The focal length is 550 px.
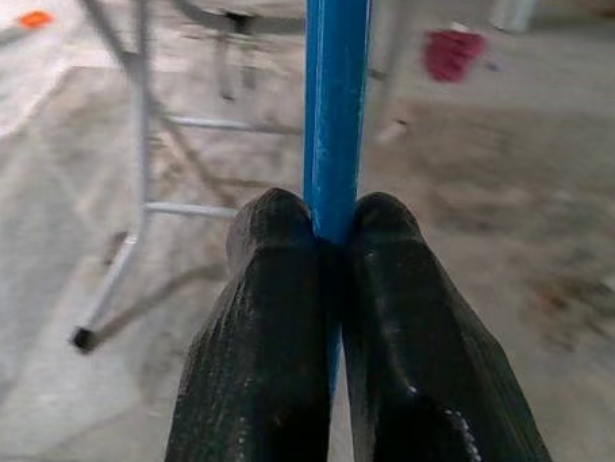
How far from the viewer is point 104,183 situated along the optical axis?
1.09 meters

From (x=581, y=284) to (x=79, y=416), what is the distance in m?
0.84

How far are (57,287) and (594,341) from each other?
0.89 m

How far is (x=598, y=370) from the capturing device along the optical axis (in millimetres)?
894

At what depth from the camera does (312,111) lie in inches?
3.26

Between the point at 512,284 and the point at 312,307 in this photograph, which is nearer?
the point at 312,307

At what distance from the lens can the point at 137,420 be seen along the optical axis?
807 millimetres

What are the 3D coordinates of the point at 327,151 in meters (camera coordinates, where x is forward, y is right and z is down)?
(0.081, 0.003, -0.012)

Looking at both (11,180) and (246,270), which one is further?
(11,180)

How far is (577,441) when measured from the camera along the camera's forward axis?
0.84m

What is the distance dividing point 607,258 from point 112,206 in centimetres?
91.7

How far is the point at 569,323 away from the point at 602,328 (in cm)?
5.2

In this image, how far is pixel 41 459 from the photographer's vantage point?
0.78m

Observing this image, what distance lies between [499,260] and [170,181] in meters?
0.64

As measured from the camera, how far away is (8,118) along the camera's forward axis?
120.4 cm

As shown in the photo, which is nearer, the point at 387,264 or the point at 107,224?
the point at 387,264

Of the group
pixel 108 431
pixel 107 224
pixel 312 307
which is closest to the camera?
pixel 312 307

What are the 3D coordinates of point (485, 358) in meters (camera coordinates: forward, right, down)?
(0.064, 0.020, 0.014)

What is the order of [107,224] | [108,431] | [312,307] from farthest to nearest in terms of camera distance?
[107,224], [108,431], [312,307]

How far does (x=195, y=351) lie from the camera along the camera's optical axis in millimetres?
68

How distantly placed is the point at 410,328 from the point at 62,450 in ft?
2.83

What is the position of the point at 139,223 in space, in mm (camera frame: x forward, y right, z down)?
(868, -269, -12)

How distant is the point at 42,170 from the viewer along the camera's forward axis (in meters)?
1.10
